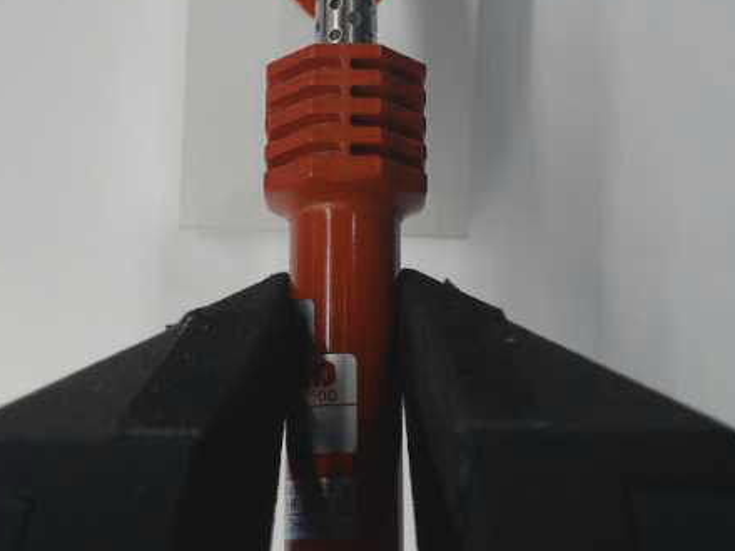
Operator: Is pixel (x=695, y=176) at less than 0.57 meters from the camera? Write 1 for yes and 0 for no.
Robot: 1
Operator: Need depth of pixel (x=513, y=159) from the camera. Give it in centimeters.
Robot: 22.8 centimeters
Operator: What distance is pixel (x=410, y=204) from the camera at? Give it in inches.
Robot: 6.1 inches
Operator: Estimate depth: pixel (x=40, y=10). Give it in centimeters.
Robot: 22.2 centimeters
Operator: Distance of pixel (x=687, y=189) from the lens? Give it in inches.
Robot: 9.1 inches
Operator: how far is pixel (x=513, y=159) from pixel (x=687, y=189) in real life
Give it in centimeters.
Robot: 3.8 centimeters
